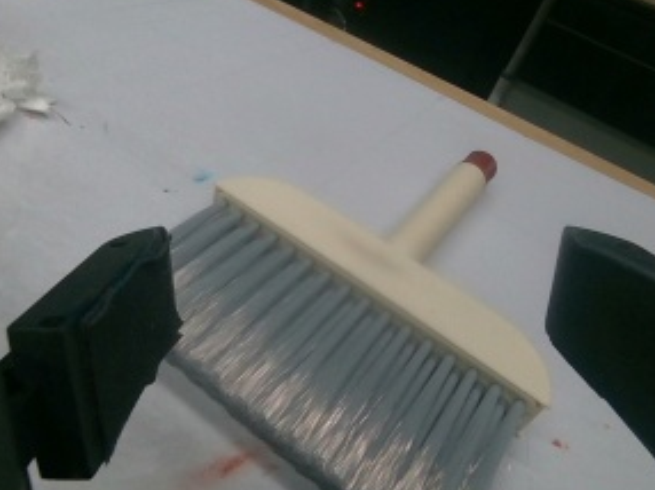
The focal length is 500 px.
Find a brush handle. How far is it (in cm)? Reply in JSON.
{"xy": [436, 214], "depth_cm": 27.2}
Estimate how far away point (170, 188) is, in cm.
24.6
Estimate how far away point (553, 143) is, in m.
0.48
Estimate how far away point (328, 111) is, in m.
0.36
